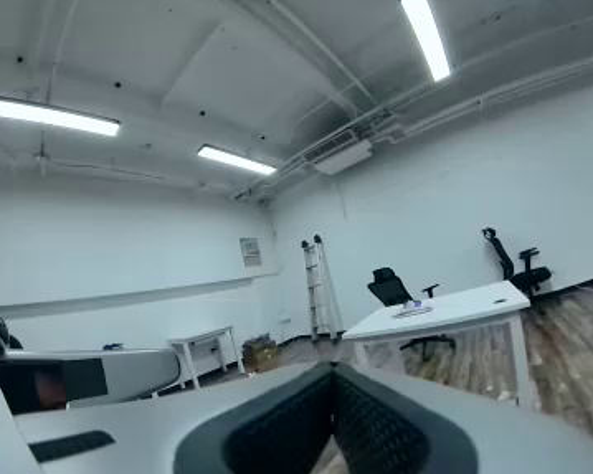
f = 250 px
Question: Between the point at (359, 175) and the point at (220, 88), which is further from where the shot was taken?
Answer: the point at (359, 175)

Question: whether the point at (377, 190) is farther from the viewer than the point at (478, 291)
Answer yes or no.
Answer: yes

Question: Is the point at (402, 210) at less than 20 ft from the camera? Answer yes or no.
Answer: yes

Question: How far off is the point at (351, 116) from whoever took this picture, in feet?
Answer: 11.5 ft

